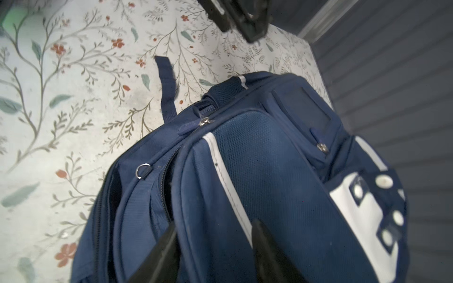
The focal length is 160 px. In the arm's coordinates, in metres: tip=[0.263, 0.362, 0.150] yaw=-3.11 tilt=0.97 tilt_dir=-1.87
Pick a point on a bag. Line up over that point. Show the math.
Bag: at (257, 154)
Spot straight below the gripper: (170, 221)
Gap right in the picture ≈ 0.053 m
Gap up in the picture ≈ 0.057 m
Picture right, in the arm's axes = (cos(yaw), sin(yaw)) = (cos(-3.11), sin(-3.11)) = (-1.000, -0.032)
Picture up, in the arm's axes = (-sin(yaw), cos(yaw)) = (0.032, -1.000)
Move = gap right × picture right + gap up × picture up = 0.053 × (-1.000, -0.032) + 0.057 × (0.032, -1.000) = (-0.051, -0.059) m
Target = tip + move = (0.263, 0.362) + (-0.051, -0.059) = (0.212, 0.303) m
Length of the move = √((-0.051)² + (-0.059)²) = 0.078 m
Lined up before the move (within 0.02 m)? 0.078 ≥ 0.02, so no
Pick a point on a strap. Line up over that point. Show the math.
Strap: at (165, 71)
Spot straight below the gripper: (170, 221)
Gap right in the picture ≈ -0.036 m
Gap up in the picture ≈ 0.226 m
Picture right, in the arm's axes = (cos(yaw), sin(yaw)) = (cos(-3.11), sin(-3.11)) = (-1.000, -0.032)
Picture up, in the arm's axes = (-sin(yaw), cos(yaw)) = (0.032, -1.000)
Move = gap right × picture right + gap up × picture up = -0.036 × (-1.000, -0.032) + 0.226 × (0.032, -1.000) = (0.043, -0.225) m
Target = tip + move = (0.263, 0.362) + (0.043, -0.225) = (0.306, 0.137) m
Length of the move = √(0.043² + (-0.225)²) = 0.229 m
Lined up before the move (within 0.02 m)? 0.229 ≥ 0.02, so no
